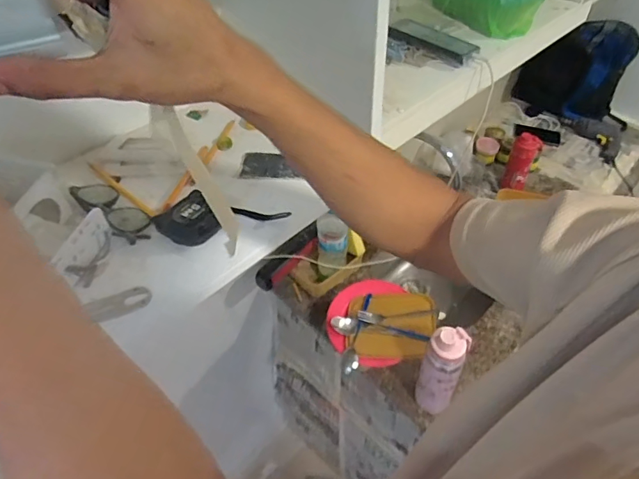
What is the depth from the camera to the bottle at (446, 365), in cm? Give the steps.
Opposite edges: (457, 327), (426, 412)
Real size across the line of sight: about 18.5 cm
Size in the image = sqrt((457 - 426)^2 + (412 - 327)^2) = 90 px
Focal length: about 470 px
Depth = focal length * real size / size in the image = 470 * 18.5 / 90 = 96.6 cm
